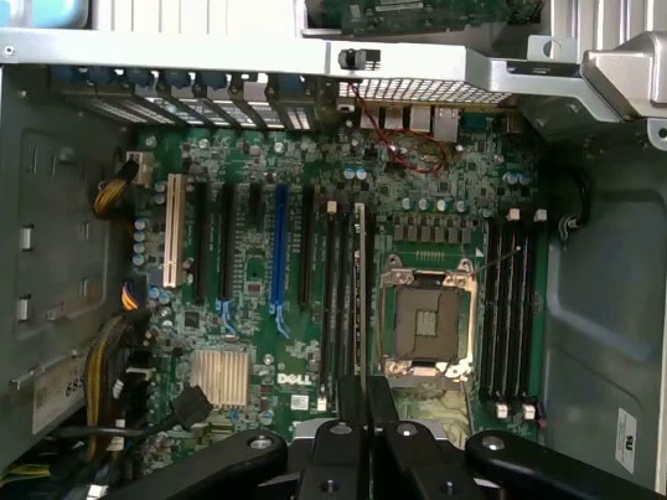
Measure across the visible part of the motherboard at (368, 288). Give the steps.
Physical span ≈ 30.9 cm
Opposite edges: (146, 299), (545, 280)
Span in pixels = √((545 - 146)² + (299 - 280)²) = 399 px
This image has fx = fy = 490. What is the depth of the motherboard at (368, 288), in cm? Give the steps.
Depth = focal length × physical span / span in pixels = 490 × 30.9 / 399 = 37.9 cm
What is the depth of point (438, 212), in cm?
37.8
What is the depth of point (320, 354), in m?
0.379
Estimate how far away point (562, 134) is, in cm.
30.2
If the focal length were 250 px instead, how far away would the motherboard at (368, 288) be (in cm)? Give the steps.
Depth = focal length × physical span / span in pixels = 250 × 30.9 / 399 = 19.4 cm
